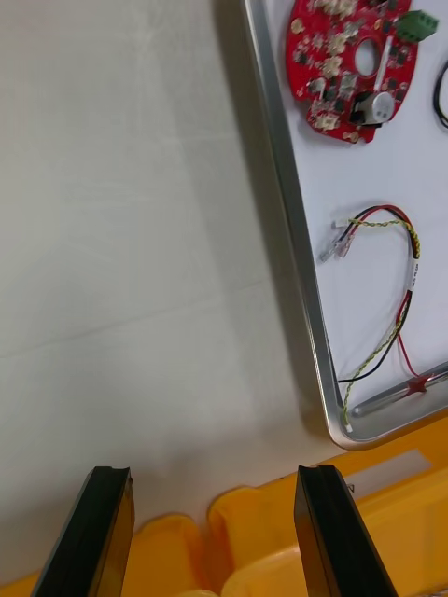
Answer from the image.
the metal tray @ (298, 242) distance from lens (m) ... 0.224
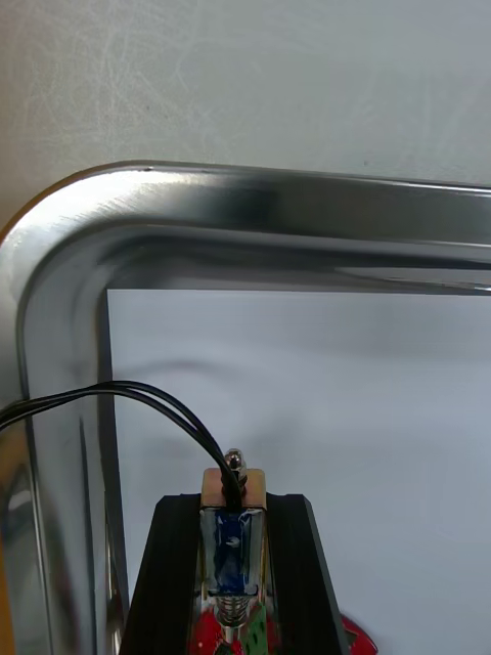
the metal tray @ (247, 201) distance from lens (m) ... 0.079
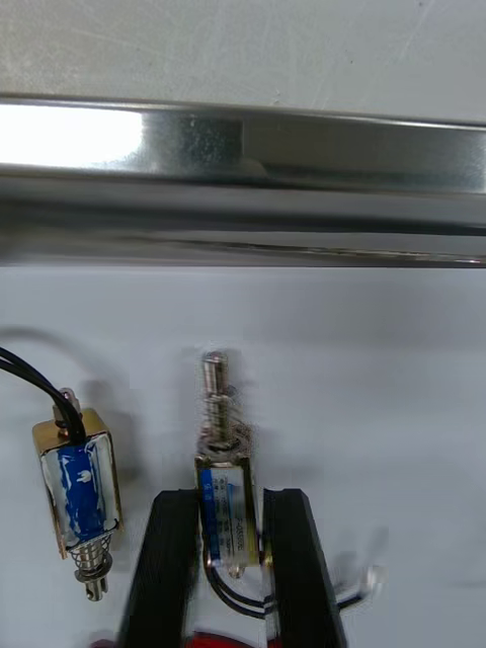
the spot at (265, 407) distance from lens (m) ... 0.107
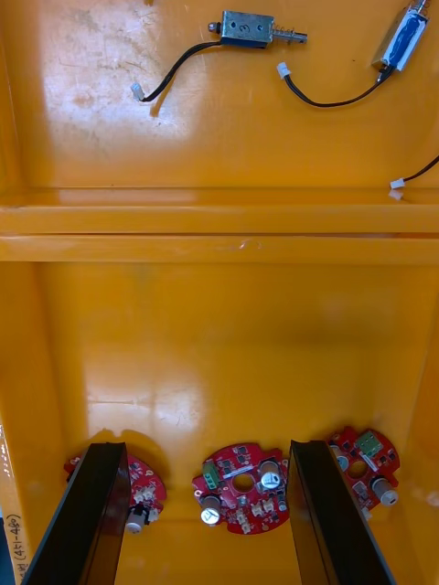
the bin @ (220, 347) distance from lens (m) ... 0.281
